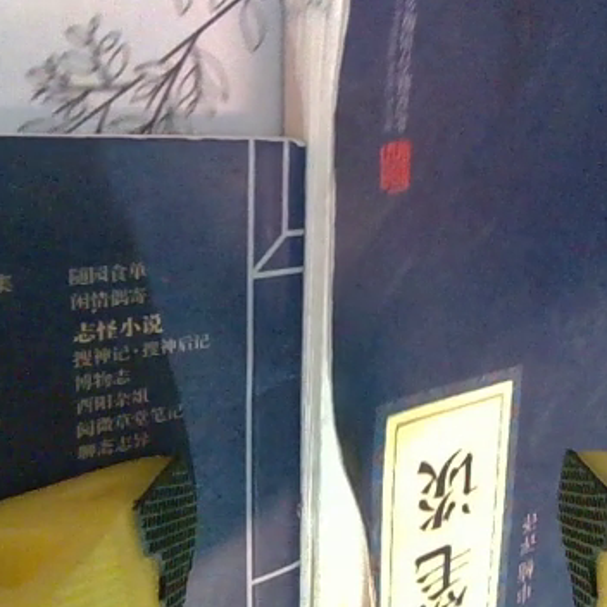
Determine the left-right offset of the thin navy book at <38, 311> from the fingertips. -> I'd say 0.040 meters left.
